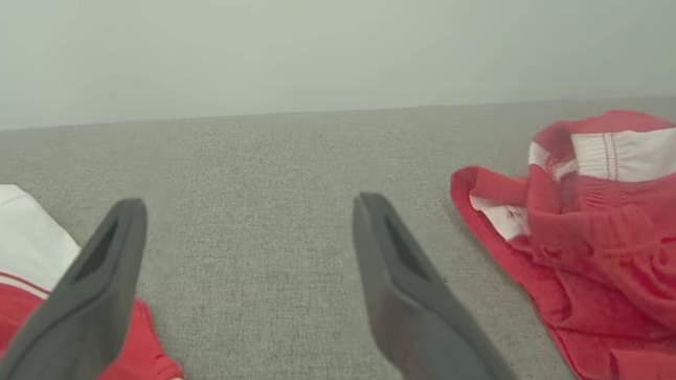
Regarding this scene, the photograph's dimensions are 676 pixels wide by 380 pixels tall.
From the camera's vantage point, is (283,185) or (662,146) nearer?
(662,146)

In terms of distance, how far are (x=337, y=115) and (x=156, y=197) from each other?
18.0cm

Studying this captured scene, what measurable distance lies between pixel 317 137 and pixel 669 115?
27.6 centimetres

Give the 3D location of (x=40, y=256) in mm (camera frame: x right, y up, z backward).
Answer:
(-158, -37, -253)

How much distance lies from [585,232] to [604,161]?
0.177 ft

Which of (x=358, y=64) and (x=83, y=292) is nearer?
(x=83, y=292)

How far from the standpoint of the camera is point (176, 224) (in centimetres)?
30.5

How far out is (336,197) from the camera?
330mm

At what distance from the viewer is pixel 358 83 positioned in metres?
0.625

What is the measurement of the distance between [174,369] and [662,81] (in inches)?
24.29

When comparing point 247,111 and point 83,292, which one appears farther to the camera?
point 247,111

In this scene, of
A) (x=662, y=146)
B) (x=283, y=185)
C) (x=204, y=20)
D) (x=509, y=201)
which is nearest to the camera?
(x=662, y=146)

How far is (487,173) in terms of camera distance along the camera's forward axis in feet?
0.947

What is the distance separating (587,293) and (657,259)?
3.7cm

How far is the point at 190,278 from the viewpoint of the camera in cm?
26.6

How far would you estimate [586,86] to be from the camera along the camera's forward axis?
621mm

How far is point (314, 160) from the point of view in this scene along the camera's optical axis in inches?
14.73

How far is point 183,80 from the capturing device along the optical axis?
62.1 centimetres

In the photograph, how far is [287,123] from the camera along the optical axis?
0.435 meters

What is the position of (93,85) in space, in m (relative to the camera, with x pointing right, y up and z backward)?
(-0.315, 0.135, -0.621)

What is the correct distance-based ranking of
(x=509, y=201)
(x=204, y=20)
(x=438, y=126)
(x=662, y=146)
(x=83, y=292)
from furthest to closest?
(x=204, y=20) → (x=438, y=126) → (x=509, y=201) → (x=662, y=146) → (x=83, y=292)

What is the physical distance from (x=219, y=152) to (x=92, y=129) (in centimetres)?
14.4

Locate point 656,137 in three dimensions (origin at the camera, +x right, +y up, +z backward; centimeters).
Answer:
(14.1, 2.4, -25.7)
